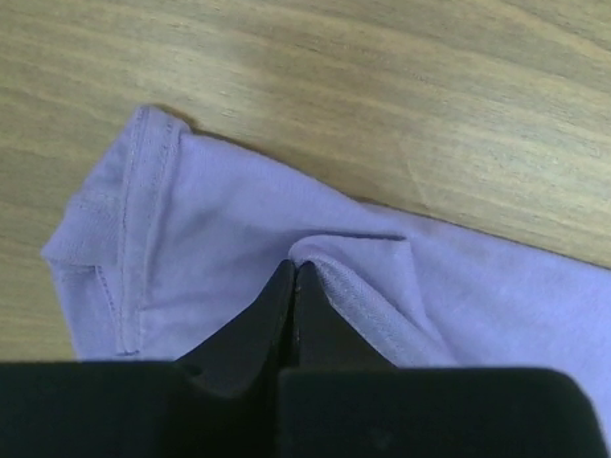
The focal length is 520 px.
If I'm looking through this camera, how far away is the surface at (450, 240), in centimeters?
16.9 cm from the camera.
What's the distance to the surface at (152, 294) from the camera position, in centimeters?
That's 17.1 cm.
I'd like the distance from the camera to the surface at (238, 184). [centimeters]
Approximately 15.9 cm.
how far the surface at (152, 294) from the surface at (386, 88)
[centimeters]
It's about 10.0 cm.
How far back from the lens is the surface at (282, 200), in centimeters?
Estimated at 16.1 cm.
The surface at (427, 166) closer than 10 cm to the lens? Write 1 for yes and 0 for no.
0
